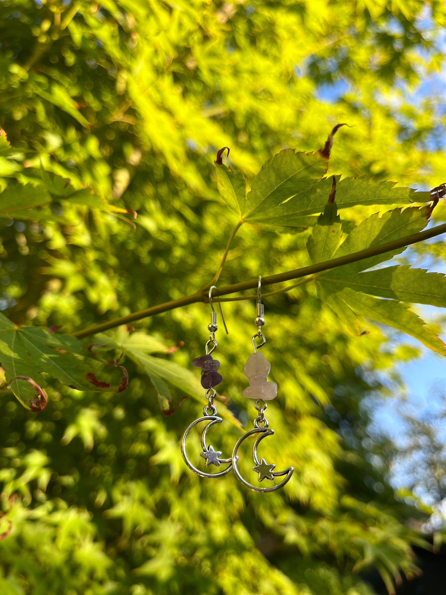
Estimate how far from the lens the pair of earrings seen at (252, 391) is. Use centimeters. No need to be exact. 19 centimeters, roughly.
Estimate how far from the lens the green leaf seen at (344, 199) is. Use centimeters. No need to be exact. 18 centimeters, roughly.
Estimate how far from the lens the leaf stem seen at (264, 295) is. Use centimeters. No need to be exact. 20 centimeters, roughly.
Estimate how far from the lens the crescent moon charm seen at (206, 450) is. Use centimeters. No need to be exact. 19 centimeters, roughly.
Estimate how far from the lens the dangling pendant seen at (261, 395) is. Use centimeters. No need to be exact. 19 centimeters, roughly.
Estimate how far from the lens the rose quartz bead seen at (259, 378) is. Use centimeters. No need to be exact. 19 centimeters, roughly.
